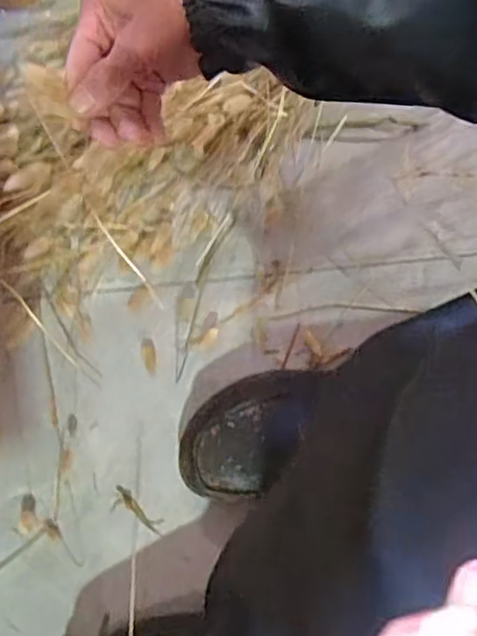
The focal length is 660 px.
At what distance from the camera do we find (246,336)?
0.706m

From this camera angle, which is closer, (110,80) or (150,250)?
(110,80)

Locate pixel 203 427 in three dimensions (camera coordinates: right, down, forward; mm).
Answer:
(-35, 100, 643)

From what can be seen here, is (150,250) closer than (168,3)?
No

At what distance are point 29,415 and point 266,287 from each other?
27.7 centimetres

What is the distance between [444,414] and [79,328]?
1.286 feet

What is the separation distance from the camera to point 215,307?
706 millimetres

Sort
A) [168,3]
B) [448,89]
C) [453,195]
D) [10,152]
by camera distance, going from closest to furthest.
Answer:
[168,3] < [448,89] < [10,152] < [453,195]

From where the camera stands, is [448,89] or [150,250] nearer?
[448,89]

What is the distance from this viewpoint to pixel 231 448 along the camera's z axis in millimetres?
631

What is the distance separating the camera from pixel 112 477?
678 mm

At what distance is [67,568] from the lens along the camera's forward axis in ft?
2.223

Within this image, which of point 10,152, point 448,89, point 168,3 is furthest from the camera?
point 10,152

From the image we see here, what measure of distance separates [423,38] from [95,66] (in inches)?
8.22

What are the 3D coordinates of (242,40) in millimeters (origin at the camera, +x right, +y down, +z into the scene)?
(2, -173, 392)

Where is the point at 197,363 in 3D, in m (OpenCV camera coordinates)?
(-0.043, 0.042, 0.686)

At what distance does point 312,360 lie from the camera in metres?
0.702

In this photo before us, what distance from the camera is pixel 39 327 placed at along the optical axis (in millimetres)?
668

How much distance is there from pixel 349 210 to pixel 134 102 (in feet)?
1.154

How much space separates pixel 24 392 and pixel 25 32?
42.1 cm

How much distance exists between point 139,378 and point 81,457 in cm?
9.6

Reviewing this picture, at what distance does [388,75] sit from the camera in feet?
1.445

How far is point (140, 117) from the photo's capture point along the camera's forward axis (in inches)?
17.40
